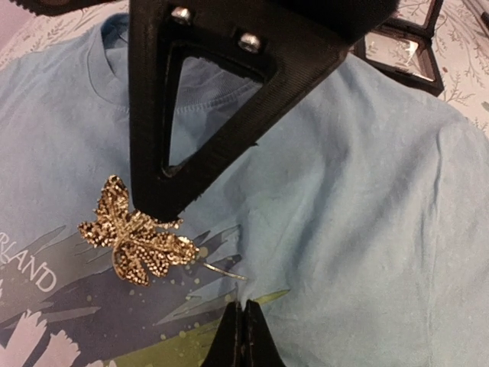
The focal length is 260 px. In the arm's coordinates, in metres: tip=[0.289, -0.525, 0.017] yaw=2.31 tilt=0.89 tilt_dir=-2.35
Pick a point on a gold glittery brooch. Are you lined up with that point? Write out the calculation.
Gold glittery brooch: pixel (137, 241)
Spot straight below the gripper: (244, 310)
Gap right in the image: about -0.036 m
Gap up in the image: about 0.024 m
Image right, in the arm's axes = (cos(yaw), sin(yaw)) = (cos(2.31), sin(2.31)) = (-0.674, 0.739)
Image up, in the arm's axes = (-sin(yaw), cos(yaw)) = (-0.739, -0.674)
Move = gap right * image right + gap up * image up = -0.036 * (-0.674, 0.739) + 0.024 * (-0.739, -0.674) = (0.007, -0.043) m
New position = tip + move = (0.289, -0.525) + (0.007, -0.043) = (0.296, -0.568) m
Length of the move = sqrt(0.007^2 + (-0.043)^2) = 0.044 m
Lined up (within 0.02 m)? 0.044 >= 0.02, so no
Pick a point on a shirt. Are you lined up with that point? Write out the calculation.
Shirt: pixel (367, 191)
Spot straight below the gripper: (244, 310)
Gap right in the image: about 0.063 m
Gap up in the image: about 0.052 m
Image right, in the arm's axes = (cos(yaw), sin(yaw)) = (cos(2.31), sin(2.31)) = (-0.674, 0.739)
Image up, in the arm's axes = (-sin(yaw), cos(yaw)) = (-0.739, -0.674)
Move = gap right * image right + gap up * image up = 0.063 * (-0.674, 0.739) + 0.052 * (-0.739, -0.674) = (-0.081, 0.012) m
New position = tip + move = (0.289, -0.525) + (-0.081, 0.012) = (0.208, -0.513) m
Length of the move = sqrt((-0.081)^2 + 0.012^2) = 0.082 m
Lined up (within 0.02 m)? 0.082 >= 0.02, so no
